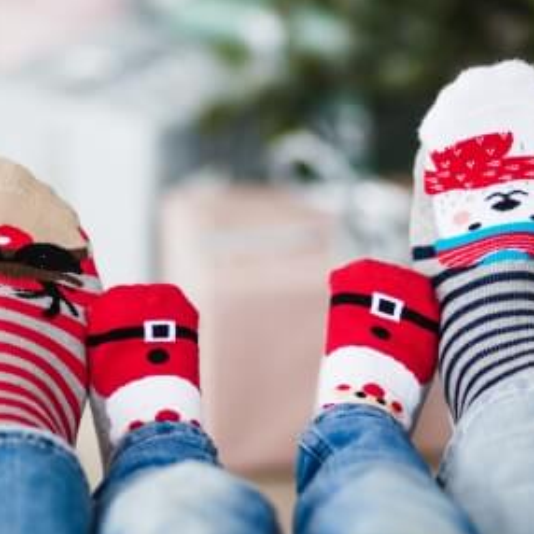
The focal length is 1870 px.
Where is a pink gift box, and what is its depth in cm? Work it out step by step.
Pixel: (258, 314)
Endpoints: (217, 187), (292, 463)
Size in pixels = sqrt((292 - 217)^2 + (463 - 187)^2) = 286 px
Physical size ≈ 24.7 cm
Distance from the camera = focal length * physical size / size in pixels = 1870 * 24.7 / 286 = 161.5 cm
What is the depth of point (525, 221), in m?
1.119
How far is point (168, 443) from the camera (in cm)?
98.2
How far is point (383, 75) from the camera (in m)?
1.678
